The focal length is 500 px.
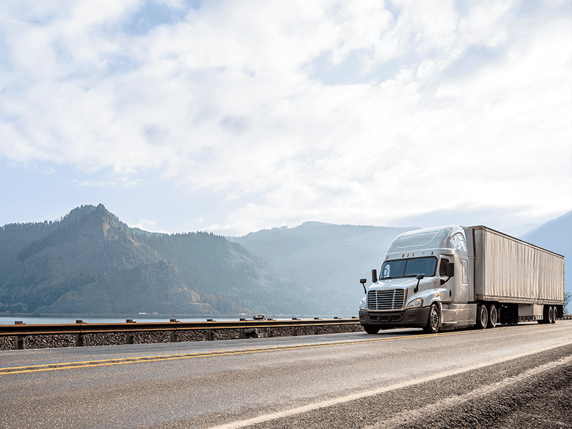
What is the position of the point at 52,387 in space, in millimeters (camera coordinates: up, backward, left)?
(-1853, -5309, 2499)

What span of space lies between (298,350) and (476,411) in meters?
5.52

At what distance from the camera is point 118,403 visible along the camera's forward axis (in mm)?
4633

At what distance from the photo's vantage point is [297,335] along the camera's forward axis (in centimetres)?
1894

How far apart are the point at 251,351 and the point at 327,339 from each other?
446 centimetres

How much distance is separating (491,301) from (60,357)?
17.1 meters

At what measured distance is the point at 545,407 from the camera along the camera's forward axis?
493cm

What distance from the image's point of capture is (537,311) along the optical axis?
26672mm

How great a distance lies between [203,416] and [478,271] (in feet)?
56.8

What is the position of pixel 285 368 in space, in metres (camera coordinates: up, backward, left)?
(-2.22, -7.14, 0.00)

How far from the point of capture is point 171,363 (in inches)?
291

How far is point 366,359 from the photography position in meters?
8.60

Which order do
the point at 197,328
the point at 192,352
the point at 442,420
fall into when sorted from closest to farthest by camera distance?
the point at 442,420 → the point at 192,352 → the point at 197,328

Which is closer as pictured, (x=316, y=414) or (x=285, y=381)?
(x=316, y=414)

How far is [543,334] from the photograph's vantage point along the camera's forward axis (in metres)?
16.2

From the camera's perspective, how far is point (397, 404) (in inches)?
190

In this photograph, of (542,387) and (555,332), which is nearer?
(542,387)

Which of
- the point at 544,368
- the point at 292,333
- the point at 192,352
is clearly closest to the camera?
the point at 544,368

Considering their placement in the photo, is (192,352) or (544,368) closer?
(544,368)

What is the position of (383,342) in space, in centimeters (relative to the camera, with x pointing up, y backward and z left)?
(-314, -1214, -238)

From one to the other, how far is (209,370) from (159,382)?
1.15 m

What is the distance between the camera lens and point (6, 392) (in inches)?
198

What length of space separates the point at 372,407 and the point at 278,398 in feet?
3.16
